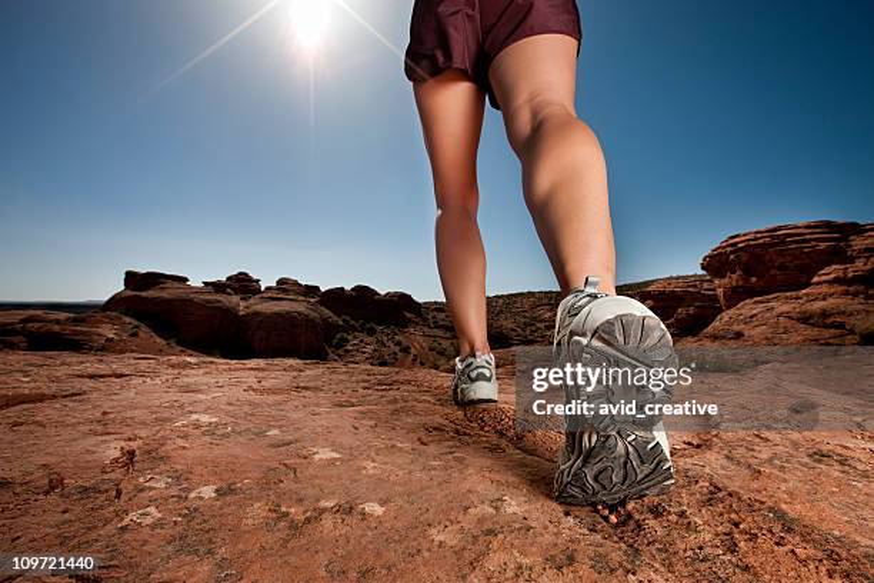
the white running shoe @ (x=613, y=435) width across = 0.114 m
